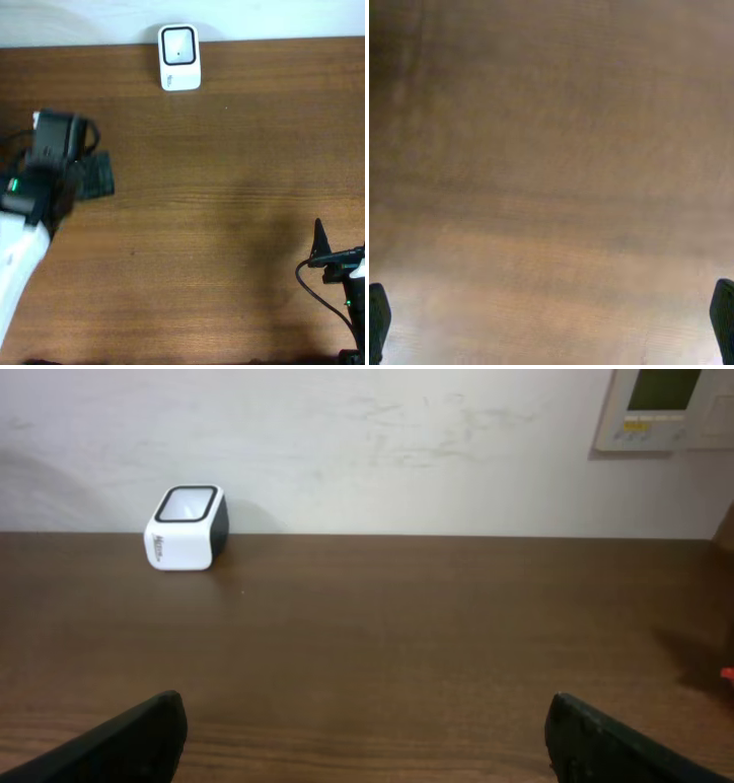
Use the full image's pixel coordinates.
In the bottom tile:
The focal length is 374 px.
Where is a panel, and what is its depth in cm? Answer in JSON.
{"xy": [659, 402], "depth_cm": 52.6}
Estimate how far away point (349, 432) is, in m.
0.565
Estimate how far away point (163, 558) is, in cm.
51.2
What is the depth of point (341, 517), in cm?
62.9
